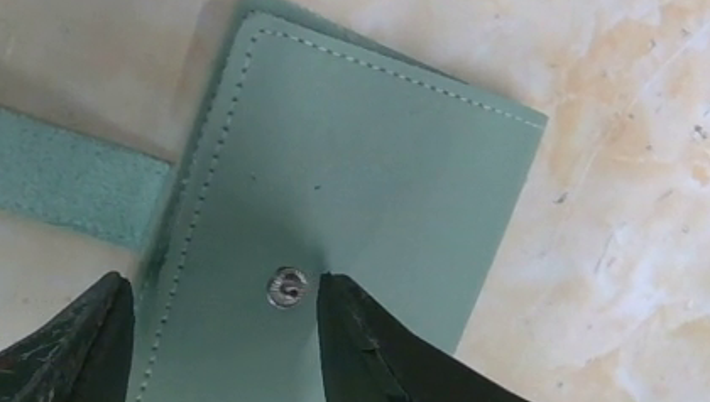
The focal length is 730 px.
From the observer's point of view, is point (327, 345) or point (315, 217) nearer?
point (327, 345)

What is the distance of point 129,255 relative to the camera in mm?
157

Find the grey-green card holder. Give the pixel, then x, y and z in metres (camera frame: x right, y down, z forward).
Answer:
(359, 200), at (0.000, 0.000, 0.169)

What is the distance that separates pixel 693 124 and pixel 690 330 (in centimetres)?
6.1

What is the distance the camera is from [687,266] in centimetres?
21.8

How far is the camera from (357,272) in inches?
6.82

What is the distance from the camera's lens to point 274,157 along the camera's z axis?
0.159m

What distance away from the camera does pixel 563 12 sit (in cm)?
18.3

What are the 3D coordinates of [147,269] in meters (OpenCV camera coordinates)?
(-0.046, 0.015, 0.159)

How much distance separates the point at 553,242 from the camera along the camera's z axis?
0.653ft

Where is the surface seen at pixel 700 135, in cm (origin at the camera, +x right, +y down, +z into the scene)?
(9.0, -1.7, 20.8)

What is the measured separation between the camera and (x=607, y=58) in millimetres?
191

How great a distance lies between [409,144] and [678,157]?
0.082 meters

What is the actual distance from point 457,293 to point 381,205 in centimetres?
3.2

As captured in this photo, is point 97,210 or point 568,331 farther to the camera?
point 568,331

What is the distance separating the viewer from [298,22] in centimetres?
15.8

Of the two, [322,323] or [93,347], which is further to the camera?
[322,323]

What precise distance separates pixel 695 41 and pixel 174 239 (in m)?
0.142
